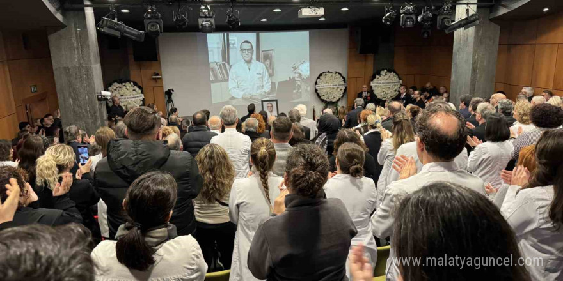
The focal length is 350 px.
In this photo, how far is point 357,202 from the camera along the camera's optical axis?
2453 millimetres

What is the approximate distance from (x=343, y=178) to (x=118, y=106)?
773 centimetres

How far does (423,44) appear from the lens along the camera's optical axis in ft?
39.9

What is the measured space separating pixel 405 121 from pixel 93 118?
594 cm

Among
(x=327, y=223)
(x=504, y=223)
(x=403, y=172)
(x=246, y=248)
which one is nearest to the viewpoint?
(x=504, y=223)

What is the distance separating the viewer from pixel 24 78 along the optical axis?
7.88m

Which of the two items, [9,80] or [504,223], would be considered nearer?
[504,223]

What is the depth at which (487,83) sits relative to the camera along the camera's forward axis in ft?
27.9

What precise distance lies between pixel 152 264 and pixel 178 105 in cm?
1011

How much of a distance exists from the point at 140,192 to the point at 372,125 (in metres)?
3.51

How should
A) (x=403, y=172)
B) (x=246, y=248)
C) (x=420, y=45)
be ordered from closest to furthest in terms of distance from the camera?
(x=403, y=172)
(x=246, y=248)
(x=420, y=45)

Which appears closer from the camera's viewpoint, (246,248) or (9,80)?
(246,248)

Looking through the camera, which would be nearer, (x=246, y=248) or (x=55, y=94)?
(x=246, y=248)

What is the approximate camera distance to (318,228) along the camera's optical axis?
5.21ft

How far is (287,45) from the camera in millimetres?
11406

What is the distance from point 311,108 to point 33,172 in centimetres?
984

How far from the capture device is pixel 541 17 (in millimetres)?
8078

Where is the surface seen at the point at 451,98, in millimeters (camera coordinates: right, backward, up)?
(4375, -9133, 1096)

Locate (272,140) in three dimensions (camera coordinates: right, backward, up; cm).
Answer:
(-8, -345, 0)

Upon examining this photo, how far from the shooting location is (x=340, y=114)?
826 centimetres

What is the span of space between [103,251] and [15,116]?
756cm

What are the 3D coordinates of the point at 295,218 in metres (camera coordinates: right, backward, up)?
(0.06, -1.57, -0.35)

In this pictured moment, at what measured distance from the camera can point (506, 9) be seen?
7.73 m
